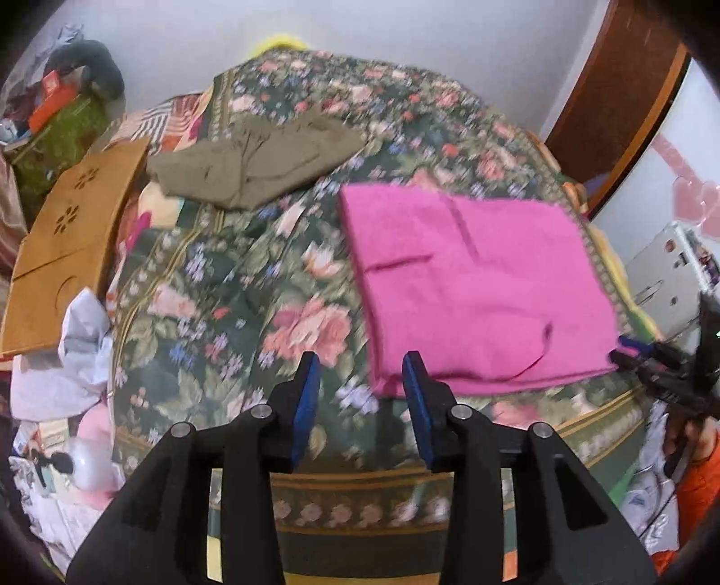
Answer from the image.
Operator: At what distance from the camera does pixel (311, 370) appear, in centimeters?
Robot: I'd say 10.5 cm.
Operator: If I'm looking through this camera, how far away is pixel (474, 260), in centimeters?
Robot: Pixel (474, 260) sits about 22.4 cm away.
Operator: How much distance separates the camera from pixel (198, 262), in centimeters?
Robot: It's roughly 26.8 cm from the lens.
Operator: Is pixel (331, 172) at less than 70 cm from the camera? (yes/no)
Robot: yes
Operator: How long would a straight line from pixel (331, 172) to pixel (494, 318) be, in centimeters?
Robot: My estimate is 29.2 cm.
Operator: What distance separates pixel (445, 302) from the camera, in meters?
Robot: The camera is 0.181 m from pixel (445, 302).
